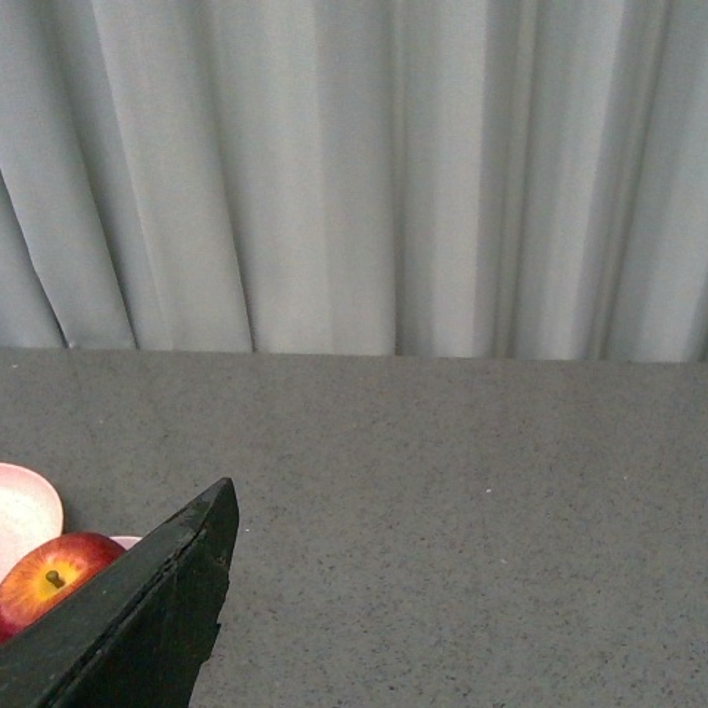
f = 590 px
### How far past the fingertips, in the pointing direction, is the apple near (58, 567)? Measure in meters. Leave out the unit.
0.138

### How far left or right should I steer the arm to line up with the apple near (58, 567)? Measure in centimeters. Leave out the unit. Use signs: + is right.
-20.1

